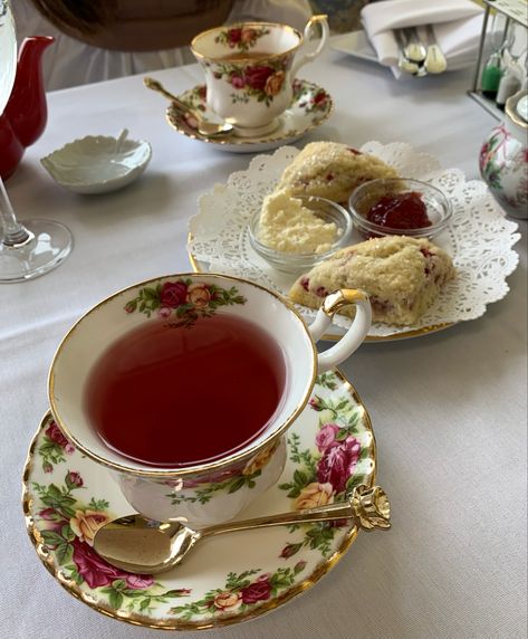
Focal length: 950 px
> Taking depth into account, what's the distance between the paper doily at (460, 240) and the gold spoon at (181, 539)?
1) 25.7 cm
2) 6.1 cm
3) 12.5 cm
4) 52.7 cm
1)
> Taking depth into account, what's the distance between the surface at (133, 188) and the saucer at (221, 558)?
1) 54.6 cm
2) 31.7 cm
2)
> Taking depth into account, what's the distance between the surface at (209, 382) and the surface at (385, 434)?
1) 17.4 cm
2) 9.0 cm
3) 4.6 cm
2)
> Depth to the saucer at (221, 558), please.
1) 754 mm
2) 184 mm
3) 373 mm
3)
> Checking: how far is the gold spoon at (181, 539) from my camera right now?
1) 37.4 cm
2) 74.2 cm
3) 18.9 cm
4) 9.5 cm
1)
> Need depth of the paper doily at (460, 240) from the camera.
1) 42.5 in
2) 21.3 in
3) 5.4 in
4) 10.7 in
2)
